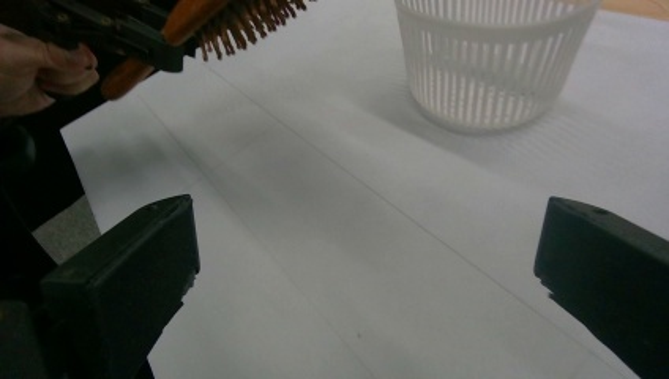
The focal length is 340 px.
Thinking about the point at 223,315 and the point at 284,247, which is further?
the point at 284,247

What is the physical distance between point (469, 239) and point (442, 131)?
10.4cm

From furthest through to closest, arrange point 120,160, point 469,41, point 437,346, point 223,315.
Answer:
point 120,160, point 223,315, point 469,41, point 437,346

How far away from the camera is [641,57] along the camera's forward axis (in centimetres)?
29.1

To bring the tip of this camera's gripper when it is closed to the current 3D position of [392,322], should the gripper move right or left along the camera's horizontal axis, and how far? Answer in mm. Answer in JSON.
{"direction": "right", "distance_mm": 27}

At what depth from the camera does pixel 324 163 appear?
1.008 ft

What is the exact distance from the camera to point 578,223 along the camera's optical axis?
0.079 m

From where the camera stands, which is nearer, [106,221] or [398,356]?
[398,356]

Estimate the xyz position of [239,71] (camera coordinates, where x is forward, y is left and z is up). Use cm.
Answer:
(43.8, 12.1, 15.0)

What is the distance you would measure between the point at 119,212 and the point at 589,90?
0.437m

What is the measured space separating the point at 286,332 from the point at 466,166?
179 mm

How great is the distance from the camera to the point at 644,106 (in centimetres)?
26.1

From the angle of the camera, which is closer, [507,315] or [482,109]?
[507,315]

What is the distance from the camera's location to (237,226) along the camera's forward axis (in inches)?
11.30

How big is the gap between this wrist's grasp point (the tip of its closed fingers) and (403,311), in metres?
0.127

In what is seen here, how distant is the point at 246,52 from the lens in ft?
1.517

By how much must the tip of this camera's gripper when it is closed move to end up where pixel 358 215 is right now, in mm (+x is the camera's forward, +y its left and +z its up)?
(152, -10, -14)

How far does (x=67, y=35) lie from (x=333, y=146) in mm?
203

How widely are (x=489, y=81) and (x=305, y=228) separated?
171 mm

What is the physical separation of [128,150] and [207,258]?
0.203 metres

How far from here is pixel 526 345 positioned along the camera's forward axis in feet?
0.611

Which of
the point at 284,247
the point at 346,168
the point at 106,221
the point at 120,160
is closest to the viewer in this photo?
the point at 284,247

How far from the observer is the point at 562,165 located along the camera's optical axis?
0.247 m

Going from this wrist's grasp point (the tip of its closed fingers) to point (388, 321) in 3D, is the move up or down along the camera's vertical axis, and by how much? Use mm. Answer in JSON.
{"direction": "down", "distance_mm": 75}

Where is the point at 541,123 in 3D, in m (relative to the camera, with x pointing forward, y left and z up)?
(0.273, -0.167, 0.052)

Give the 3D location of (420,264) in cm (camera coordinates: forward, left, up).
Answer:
(22.9, -5.8, -5.0)

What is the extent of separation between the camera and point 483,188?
25.2 centimetres
